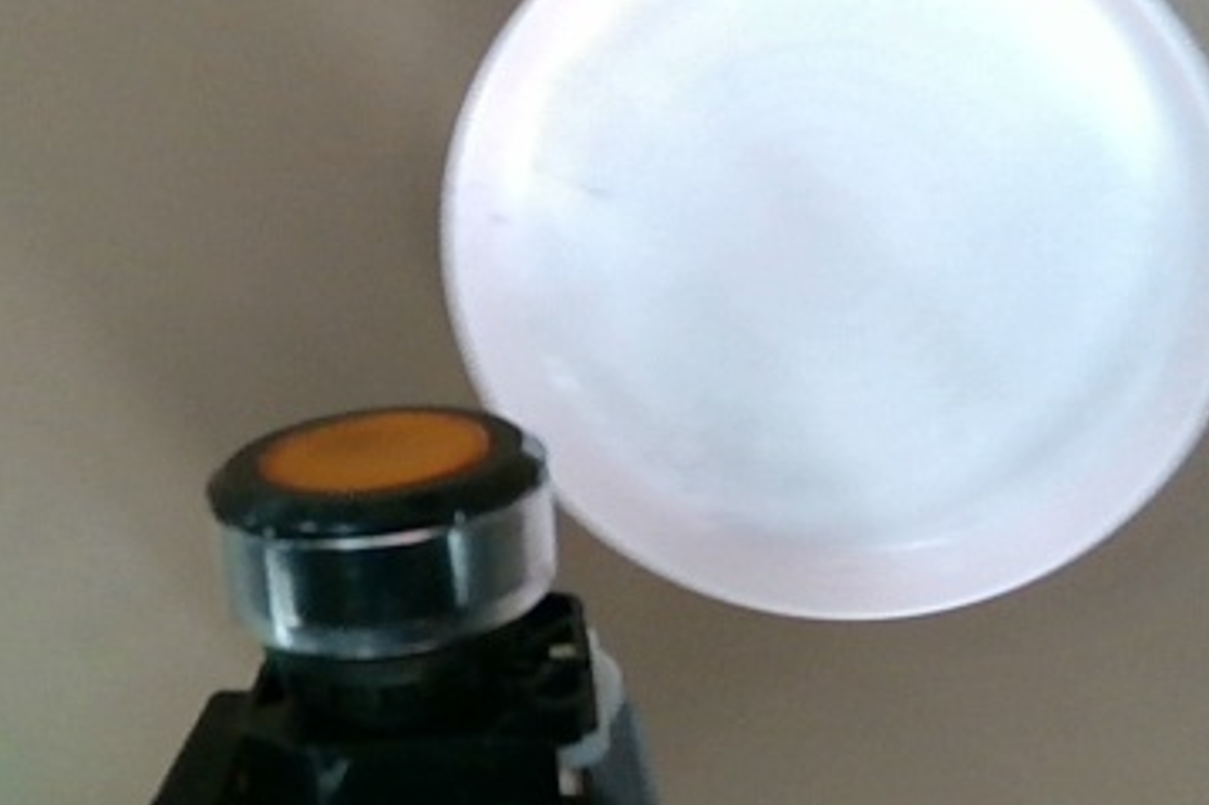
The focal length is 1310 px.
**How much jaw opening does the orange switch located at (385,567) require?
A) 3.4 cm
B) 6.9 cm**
A

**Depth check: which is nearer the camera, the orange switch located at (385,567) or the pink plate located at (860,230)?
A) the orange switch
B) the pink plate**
A

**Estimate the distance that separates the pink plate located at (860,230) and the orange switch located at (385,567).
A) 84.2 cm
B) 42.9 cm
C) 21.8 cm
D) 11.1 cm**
C

